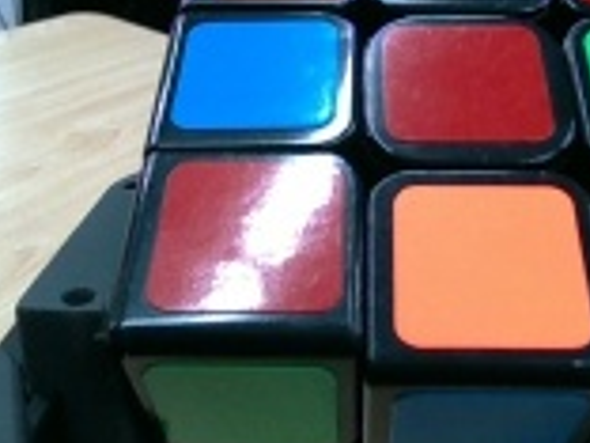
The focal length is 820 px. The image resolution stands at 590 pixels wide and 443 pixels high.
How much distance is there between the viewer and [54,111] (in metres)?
0.517

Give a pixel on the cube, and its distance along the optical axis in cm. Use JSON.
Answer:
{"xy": [482, 248], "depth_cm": 7.2}

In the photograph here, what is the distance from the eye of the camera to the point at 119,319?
2.77 inches

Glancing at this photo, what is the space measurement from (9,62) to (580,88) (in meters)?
0.553

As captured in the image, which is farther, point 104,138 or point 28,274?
point 104,138

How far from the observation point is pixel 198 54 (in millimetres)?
88

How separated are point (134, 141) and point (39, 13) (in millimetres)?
1109

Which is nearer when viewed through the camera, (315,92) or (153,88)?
(315,92)

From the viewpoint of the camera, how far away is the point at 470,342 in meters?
0.068

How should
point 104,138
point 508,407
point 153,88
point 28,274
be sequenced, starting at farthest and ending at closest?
point 153,88 > point 104,138 > point 28,274 > point 508,407

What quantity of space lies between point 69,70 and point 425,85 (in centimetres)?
53.3

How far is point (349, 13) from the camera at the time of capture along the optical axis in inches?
3.62

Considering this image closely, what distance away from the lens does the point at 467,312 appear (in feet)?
0.227

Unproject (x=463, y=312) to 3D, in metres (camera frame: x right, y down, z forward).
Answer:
(0.014, 0.008, 0.069)

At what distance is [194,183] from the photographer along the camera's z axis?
78mm

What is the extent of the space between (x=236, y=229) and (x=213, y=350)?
0.012 metres

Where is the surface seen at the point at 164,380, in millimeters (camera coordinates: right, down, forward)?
(-11, 14, 73)

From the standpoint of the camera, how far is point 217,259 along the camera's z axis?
0.240 feet
